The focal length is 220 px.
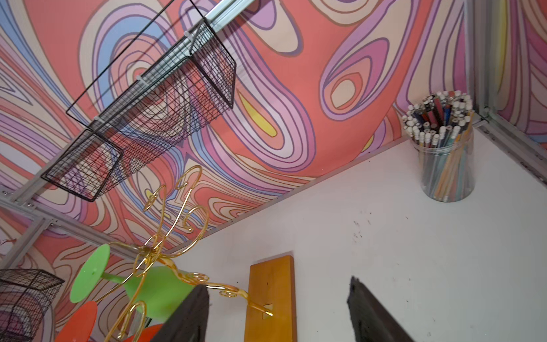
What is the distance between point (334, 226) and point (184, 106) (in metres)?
0.449

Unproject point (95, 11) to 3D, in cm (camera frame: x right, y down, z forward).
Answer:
(-32.8, -27.7, 40.8)

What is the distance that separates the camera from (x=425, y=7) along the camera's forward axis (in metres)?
0.407

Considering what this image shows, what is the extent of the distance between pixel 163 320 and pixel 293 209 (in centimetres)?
38.0

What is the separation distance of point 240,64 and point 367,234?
1.437ft

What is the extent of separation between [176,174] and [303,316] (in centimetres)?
49.1

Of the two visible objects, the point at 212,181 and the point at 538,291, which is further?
the point at 212,181

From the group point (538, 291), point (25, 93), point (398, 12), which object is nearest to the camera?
point (538, 291)

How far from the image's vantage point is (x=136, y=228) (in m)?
0.826

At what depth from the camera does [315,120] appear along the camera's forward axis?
1.832 ft

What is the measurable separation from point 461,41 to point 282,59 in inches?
14.30

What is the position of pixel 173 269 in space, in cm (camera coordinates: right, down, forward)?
(-15.3, 14.2, 34.2)

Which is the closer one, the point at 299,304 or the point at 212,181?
the point at 299,304

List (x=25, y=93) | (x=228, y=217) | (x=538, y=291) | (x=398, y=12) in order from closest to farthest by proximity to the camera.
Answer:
(x=538, y=291) → (x=398, y=12) → (x=25, y=93) → (x=228, y=217)

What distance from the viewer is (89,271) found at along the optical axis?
0.332 metres

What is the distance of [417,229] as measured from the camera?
1.410ft

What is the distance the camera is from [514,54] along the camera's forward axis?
0.391 metres

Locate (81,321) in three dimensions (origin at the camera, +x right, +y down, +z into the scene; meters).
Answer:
(-0.223, 0.163, 0.260)

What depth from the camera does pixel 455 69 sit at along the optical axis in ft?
1.572

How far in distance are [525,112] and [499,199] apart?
0.186 meters

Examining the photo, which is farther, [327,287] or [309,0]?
[327,287]

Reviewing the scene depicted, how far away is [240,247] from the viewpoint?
0.679 meters

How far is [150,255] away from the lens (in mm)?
306
